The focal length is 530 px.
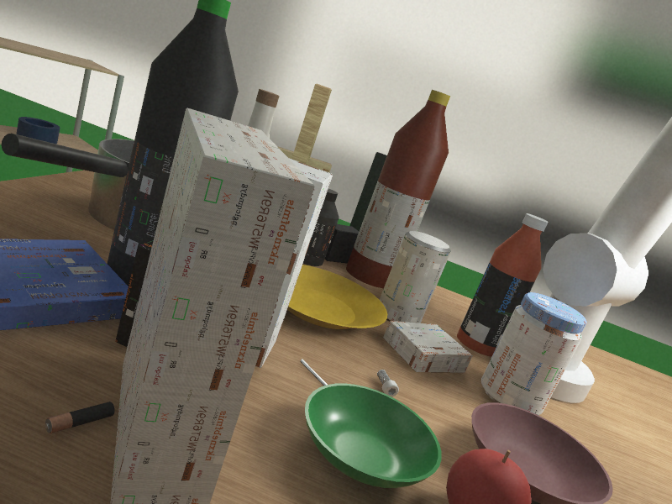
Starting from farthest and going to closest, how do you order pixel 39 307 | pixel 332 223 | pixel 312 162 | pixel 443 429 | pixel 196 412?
pixel 312 162, pixel 332 223, pixel 443 429, pixel 39 307, pixel 196 412

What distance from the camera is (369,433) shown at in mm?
468

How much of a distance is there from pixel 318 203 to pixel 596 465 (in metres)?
0.355

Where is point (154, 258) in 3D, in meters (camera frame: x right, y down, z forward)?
(-0.127, 0.004, 0.373)

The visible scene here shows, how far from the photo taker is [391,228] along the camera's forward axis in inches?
32.23

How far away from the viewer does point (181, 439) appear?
1.013 ft

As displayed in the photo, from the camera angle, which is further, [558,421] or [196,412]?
[558,421]

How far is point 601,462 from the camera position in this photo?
22.23 inches

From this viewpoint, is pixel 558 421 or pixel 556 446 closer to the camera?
pixel 556 446

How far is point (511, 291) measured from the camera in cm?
70.5

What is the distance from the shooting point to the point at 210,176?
0.837 ft

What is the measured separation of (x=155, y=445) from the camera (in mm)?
305

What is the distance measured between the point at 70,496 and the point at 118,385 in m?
0.114

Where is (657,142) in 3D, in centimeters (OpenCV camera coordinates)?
(36.9, -12.6, 61.0)

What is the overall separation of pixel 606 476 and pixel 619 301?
26.4cm

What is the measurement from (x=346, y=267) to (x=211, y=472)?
57.6cm

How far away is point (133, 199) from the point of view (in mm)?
541

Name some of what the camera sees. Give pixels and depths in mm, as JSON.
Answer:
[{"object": "battery", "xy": [79, 417], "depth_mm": 364}, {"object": "can", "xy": [414, 276], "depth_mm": 705}, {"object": "jar", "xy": [533, 353], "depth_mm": 578}, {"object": "box", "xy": [427, 347], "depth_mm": 628}]
